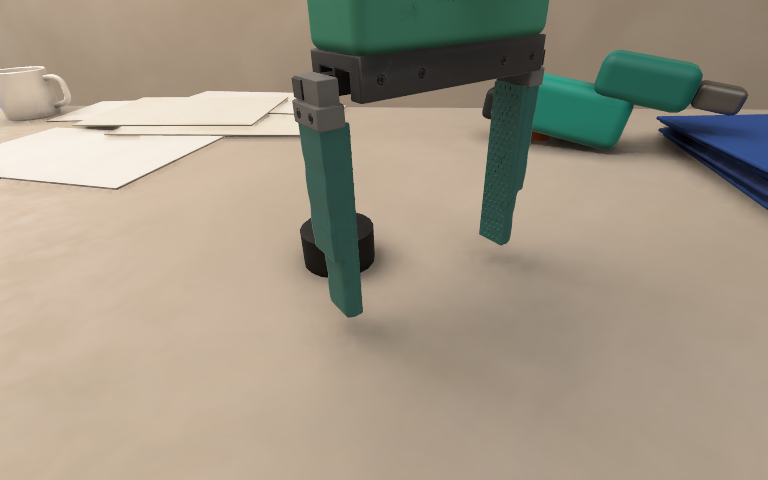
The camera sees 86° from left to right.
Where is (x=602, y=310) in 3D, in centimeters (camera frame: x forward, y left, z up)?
(28.3, -15.0, -4.8)

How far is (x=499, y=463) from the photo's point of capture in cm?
19.2

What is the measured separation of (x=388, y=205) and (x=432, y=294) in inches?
6.20

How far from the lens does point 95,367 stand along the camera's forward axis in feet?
0.827

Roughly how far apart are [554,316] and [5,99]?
1.058 meters

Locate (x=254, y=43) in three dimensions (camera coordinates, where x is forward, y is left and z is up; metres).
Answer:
(1.281, 0.404, 0.612)

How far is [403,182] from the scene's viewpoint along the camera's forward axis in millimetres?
491

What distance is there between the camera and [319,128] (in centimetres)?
18.8

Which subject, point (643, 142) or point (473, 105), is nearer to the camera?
point (643, 142)

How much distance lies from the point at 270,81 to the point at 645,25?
3.580 ft

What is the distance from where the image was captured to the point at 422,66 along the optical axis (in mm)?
196

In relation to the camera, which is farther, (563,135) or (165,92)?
(165,92)

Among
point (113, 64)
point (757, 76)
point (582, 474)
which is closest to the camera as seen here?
point (582, 474)

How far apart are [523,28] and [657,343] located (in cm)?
20.5

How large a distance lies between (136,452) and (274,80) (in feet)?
4.284

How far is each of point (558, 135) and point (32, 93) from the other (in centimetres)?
98.5

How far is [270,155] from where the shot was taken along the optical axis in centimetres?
59.4

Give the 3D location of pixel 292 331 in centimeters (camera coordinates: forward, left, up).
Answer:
(27.4, 6.1, -6.1)

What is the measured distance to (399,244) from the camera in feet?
1.205

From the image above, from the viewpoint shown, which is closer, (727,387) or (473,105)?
(727,387)

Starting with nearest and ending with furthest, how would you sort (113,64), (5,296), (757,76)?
1. (5,296)
2. (757,76)
3. (113,64)

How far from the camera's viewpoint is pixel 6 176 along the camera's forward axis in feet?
1.785

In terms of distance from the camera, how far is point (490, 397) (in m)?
0.224
